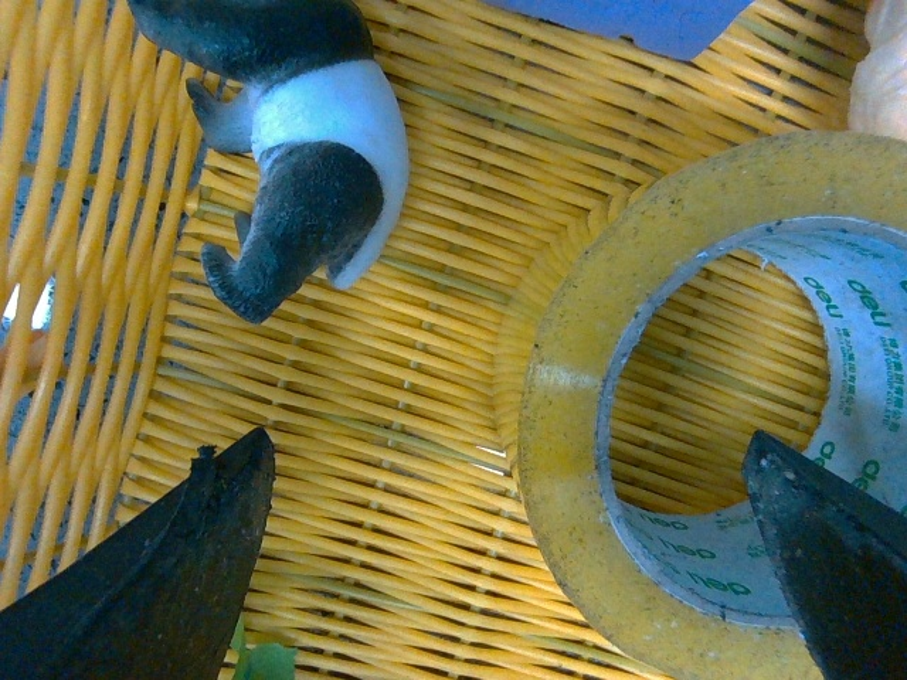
| jaw tip to the tape located at (560,427) distance | 10 millimetres |
